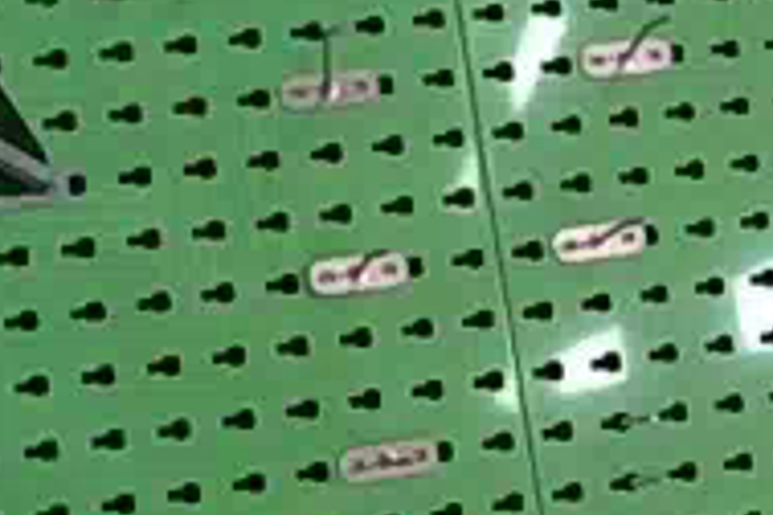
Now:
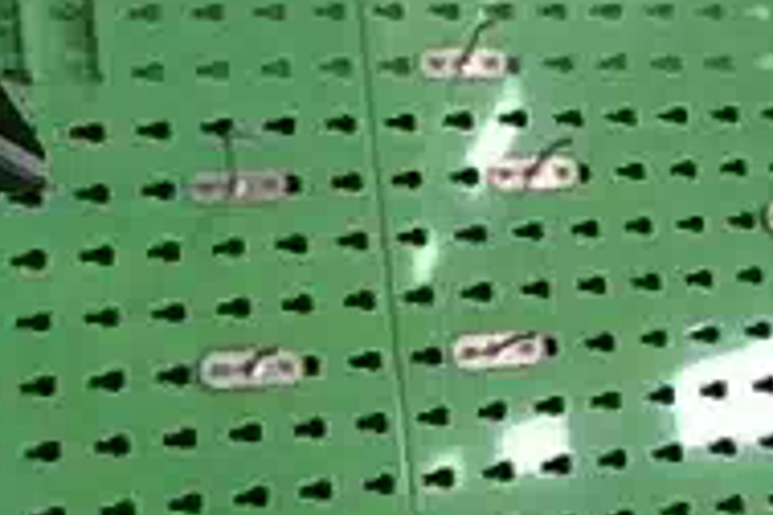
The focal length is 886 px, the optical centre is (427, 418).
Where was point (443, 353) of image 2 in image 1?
[545, 247]
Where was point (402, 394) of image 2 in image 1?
[506, 290]
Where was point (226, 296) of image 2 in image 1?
[327, 202]
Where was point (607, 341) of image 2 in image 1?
[708, 226]
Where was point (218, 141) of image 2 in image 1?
[309, 45]
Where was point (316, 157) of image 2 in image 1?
[406, 55]
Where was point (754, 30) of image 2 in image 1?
out of view
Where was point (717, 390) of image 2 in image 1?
out of view
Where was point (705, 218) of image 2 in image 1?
out of view
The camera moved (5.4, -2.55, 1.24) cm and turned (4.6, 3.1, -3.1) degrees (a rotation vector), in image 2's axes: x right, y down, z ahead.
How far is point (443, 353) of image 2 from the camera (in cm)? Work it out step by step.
Same point in image 1: (545, 247)
Lens distortion: small
Without the rotation = (545, 247) rotated by (-4.6, -3.1, 3.1) degrees = (502, 326)
Parallax in x = 502 − 443 = 59 px
Pixels from centre = 502 − 427 = 75 px
Depth = (focal length × move right − pixels from centre × move ahead) / parallax = (886 × 5.4 − 75 × 1.24) / 59 = (4784.4 − 93) / 59 = 4691.4 / 59 = 79.5 cm
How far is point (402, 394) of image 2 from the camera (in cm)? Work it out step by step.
Same point in image 1: (506, 290)
Lens distortion: small
Without the rotation = (506, 290) rotated by (-4.6, -3.1, 3.1) degrees = (462, 365)
Parallax in x = 462 − 402 = 60 px
Pixels from centre = 462 − 427 = 35 px
Depth = (focal length × move right − pixels from centre × move ahead) / parallax = (886 × 5.4 − 35 × 1.24) / 60 = (4784.4 − 43.4) / 60 = 4741 / 60 = 79.0 cm
